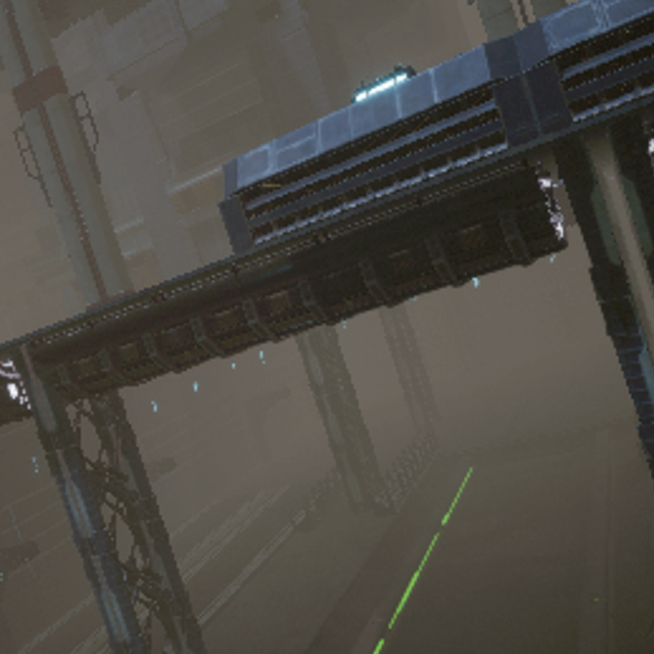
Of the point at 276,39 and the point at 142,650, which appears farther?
the point at 276,39

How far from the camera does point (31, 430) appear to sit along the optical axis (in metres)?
37.3

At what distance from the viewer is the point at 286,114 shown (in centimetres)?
4254

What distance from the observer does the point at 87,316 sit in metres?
18.2

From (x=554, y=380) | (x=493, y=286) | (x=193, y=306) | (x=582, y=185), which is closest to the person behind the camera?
(x=582, y=185)

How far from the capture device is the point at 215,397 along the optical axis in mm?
56746

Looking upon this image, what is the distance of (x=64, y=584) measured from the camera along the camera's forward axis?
36.7m

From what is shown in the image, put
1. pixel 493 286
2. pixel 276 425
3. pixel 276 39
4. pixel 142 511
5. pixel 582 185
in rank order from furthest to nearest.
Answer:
pixel 493 286
pixel 276 425
pixel 276 39
pixel 142 511
pixel 582 185

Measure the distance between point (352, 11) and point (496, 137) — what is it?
3240 cm

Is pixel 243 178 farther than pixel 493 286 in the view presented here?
No

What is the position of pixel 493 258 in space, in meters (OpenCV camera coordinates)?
(2.91, -1.22, 16.43)

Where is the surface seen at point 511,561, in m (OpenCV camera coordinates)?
(6.54, 8.94, 32.04)

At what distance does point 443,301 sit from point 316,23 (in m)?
33.9

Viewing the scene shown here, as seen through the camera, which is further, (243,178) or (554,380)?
(554,380)

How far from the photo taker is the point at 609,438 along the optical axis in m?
42.7

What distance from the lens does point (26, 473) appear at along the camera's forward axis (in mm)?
36428

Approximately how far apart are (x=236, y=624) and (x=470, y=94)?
70.5 feet

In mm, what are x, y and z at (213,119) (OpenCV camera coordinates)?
(-6390, -10897, 43500)

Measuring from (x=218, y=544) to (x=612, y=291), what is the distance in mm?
29871

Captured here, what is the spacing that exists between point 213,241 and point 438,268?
29.4m

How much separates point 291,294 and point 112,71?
2876cm

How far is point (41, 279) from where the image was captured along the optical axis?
50115 millimetres

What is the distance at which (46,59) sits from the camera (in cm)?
3005
